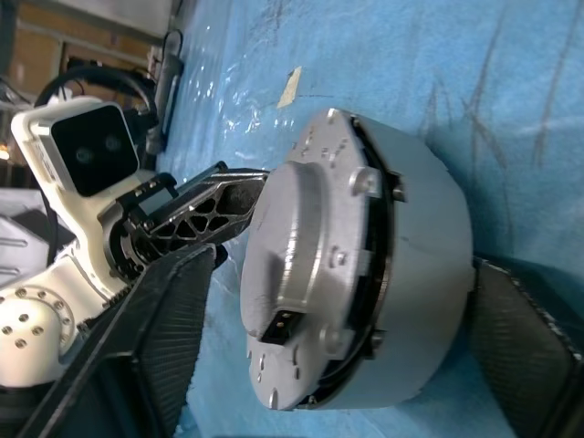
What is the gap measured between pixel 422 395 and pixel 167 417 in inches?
2.88

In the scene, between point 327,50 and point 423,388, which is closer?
point 423,388

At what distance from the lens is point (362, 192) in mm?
78

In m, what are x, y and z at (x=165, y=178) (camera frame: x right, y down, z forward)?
(-0.063, -0.023, 0.185)

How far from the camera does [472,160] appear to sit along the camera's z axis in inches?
4.10

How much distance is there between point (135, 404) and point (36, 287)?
19.9 cm

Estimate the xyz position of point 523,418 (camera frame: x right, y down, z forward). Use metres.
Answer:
(0.046, 0.038, 0.070)

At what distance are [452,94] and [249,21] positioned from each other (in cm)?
24.5

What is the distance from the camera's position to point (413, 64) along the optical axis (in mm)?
129

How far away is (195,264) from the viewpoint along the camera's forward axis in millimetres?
87

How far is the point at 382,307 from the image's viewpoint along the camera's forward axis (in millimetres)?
77

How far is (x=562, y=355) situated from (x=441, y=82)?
89 mm

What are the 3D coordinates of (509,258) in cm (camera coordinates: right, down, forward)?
(5.6, 0.9, 9.1)

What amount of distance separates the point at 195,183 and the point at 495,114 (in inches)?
4.53

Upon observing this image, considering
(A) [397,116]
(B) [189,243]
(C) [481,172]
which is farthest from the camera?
(B) [189,243]

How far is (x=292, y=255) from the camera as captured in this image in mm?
84

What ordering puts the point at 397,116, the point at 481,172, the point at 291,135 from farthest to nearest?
the point at 291,135 > the point at 397,116 > the point at 481,172

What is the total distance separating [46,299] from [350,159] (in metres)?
0.213

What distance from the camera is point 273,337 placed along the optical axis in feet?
0.302

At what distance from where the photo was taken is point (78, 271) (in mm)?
215

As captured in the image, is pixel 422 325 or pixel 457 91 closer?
pixel 422 325

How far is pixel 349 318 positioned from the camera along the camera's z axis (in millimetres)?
76

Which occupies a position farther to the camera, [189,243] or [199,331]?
[189,243]
